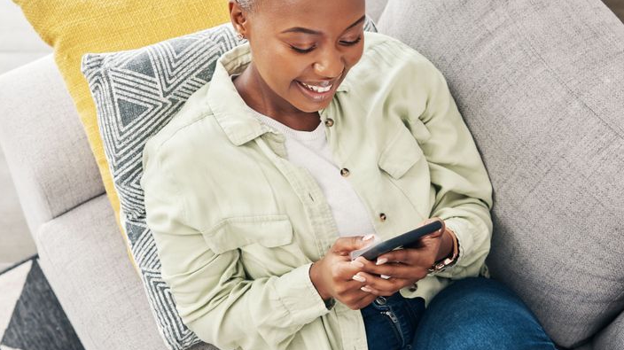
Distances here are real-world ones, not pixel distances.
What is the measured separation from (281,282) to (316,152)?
209 millimetres

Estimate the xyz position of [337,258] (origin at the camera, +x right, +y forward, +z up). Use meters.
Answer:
(0.03, 1.12, -0.11)

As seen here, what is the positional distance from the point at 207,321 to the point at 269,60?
0.38 metres

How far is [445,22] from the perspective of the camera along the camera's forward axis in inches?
53.1

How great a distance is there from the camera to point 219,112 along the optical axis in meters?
1.19

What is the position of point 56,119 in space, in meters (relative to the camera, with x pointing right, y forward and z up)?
(-0.45, 1.43, 0.10)

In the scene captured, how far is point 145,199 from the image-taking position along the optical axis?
3.96 ft

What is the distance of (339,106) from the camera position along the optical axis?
4.12ft

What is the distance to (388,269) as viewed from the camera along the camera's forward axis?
1.11 m

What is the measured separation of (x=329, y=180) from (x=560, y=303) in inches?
15.6

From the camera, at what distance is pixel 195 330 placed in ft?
3.92

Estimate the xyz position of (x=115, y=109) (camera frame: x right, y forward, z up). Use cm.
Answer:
(-30, 125, 10)

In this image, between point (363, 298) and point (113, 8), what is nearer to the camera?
point (363, 298)

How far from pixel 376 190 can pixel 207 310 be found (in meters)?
0.31

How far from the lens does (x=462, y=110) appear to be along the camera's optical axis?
1339mm

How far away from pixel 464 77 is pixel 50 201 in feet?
2.40

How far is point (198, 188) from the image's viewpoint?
1153 mm

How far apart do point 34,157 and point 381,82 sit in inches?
23.9

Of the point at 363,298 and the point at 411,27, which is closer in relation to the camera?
the point at 363,298

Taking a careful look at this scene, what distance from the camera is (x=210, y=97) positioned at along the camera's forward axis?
3.97 ft
